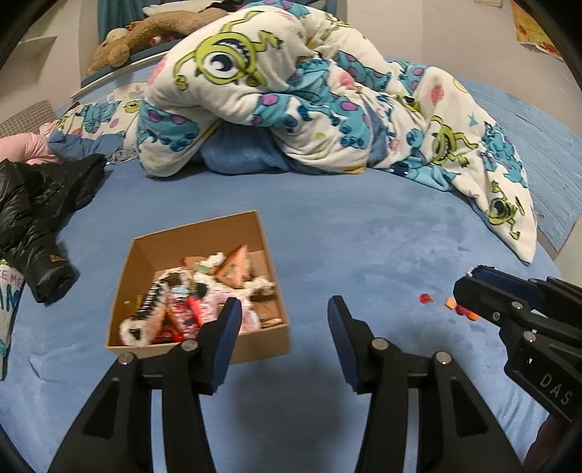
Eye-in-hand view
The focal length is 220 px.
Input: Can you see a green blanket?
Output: no
